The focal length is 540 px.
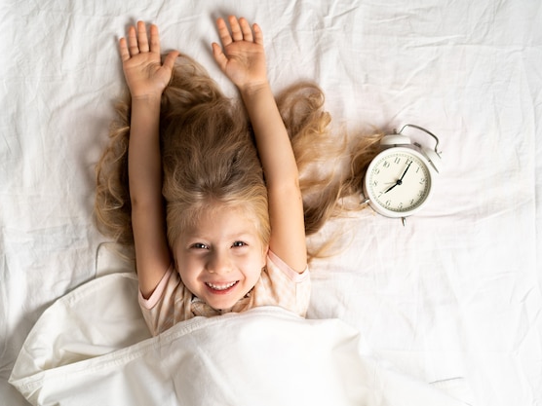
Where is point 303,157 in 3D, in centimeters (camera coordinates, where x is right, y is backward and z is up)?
(7, -123, 10)

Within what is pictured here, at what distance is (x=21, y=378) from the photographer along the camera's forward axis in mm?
1110

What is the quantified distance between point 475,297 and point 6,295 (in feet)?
3.46

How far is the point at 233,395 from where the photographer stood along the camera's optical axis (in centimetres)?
104

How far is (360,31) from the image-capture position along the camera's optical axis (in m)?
1.26

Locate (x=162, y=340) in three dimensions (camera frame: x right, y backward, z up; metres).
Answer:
(-0.23, -1.11, -0.29)

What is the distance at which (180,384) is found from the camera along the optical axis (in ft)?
3.52

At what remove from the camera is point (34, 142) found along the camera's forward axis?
47.9 inches

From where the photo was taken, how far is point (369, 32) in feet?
4.15

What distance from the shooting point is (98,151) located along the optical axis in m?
1.23

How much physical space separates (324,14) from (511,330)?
2.79 ft

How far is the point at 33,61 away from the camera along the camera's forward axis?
1229 mm

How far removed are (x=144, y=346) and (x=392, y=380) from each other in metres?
0.53

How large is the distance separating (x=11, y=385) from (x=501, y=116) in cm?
127

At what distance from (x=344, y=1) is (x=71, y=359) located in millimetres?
1030

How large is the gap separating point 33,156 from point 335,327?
2.55 ft

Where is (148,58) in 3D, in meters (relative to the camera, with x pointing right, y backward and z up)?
(-0.28, -1.22, 0.33)

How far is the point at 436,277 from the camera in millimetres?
1235

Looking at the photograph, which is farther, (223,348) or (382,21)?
(382,21)
